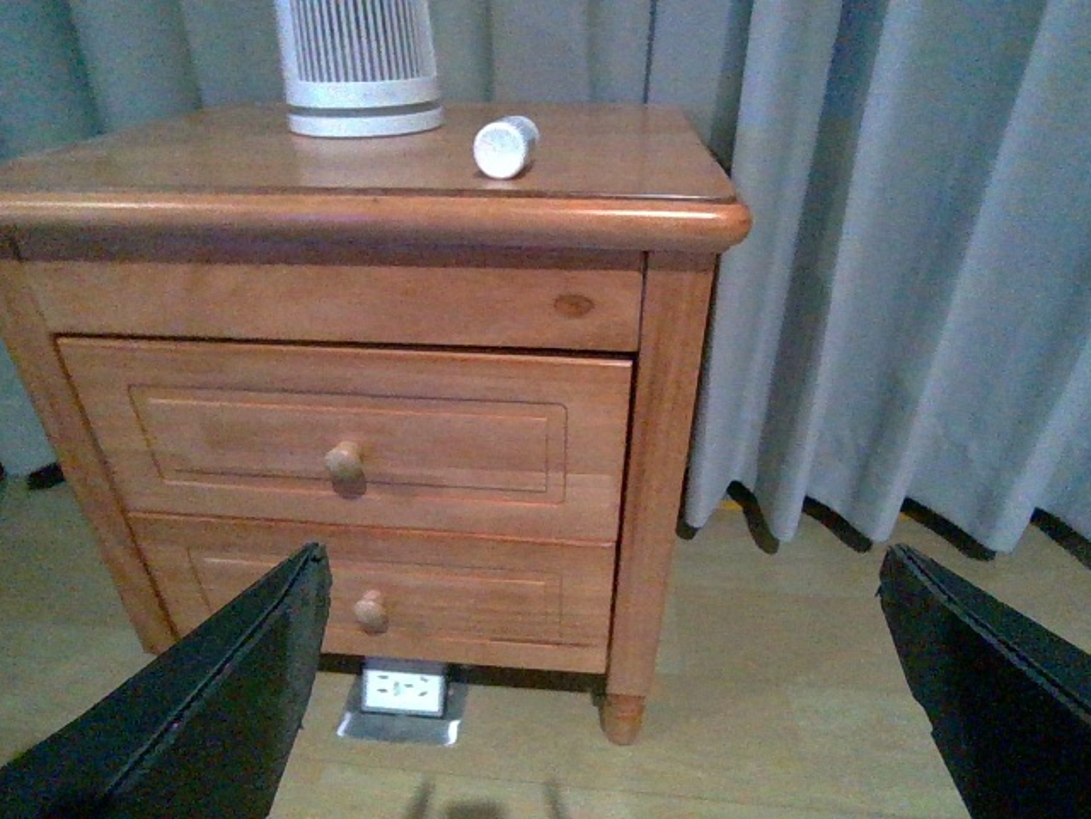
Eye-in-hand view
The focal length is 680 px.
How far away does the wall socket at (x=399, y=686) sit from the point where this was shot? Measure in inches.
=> Depth: 26.1 inches.
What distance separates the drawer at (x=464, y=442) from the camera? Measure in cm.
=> Somewhere near 45.2 centimetres.
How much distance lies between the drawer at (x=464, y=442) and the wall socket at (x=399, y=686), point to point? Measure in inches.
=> ~13.2 inches
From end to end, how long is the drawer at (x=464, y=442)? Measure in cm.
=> 37.3 centimetres or so.
